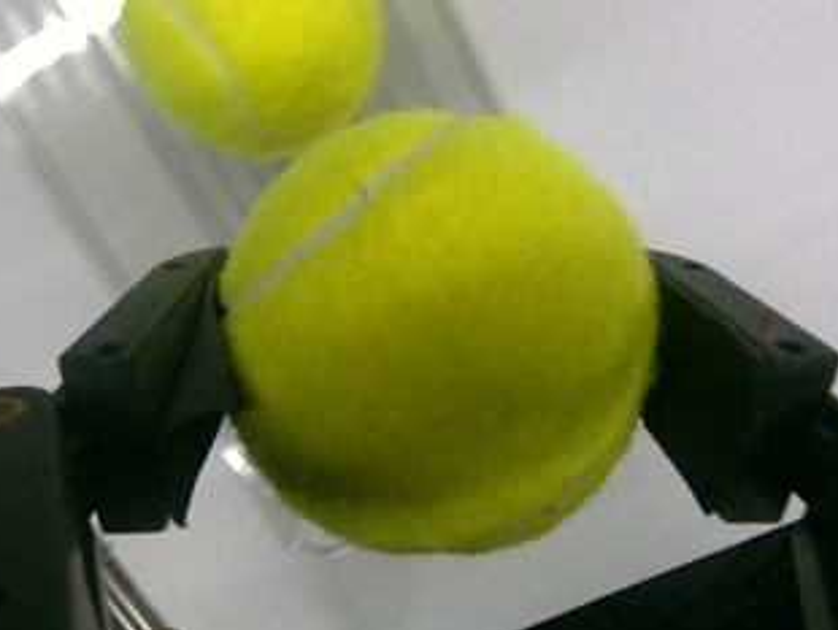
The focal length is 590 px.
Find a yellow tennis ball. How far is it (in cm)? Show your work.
Position in the image: (255, 68)
Edge pixels: (141, 79), (371, 79)
Size in pixels = 371 − 141 = 230 px
Real size ≈ 6.1 cm
Depth = focal length × real size ÷ size in pixels = 590 × 6.1 ÷ 230 = 15.6 cm
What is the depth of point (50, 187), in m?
0.198
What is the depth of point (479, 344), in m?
0.065
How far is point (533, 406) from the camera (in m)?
0.070
